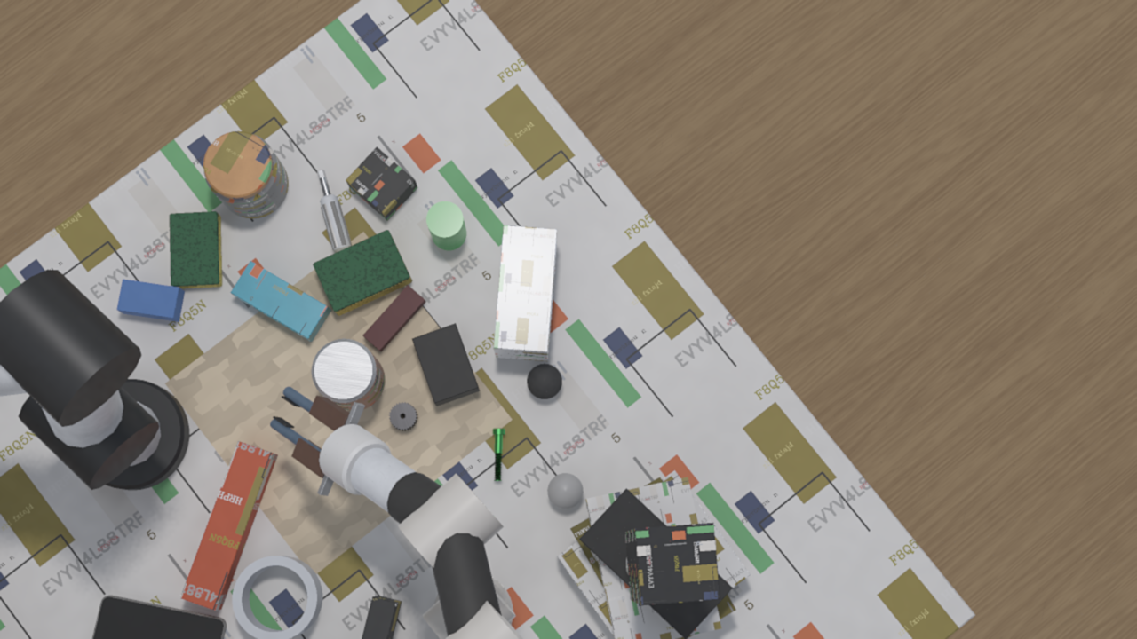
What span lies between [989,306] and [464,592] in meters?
1.639

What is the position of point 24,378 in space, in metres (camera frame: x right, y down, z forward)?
(-0.491, 0.053, 1.462)

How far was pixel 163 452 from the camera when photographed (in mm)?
1903

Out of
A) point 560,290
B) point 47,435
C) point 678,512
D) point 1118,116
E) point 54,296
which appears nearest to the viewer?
point 54,296

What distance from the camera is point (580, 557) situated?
1869 mm

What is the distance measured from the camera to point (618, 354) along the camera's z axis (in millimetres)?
1962

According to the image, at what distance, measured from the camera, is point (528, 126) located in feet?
6.569

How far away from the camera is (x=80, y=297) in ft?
4.890

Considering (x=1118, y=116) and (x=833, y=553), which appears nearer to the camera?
(x=833, y=553)

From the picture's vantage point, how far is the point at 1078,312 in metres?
2.901

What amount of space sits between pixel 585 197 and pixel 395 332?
28.6 centimetres

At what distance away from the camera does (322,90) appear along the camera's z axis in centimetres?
200.6

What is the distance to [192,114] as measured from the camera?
9.636 feet

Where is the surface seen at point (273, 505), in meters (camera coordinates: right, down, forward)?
(-0.352, 0.222, 1.930)

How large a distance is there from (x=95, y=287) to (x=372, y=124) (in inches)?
15.36

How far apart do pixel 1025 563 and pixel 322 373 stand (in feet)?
4.958

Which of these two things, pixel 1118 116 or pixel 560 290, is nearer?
pixel 560 290
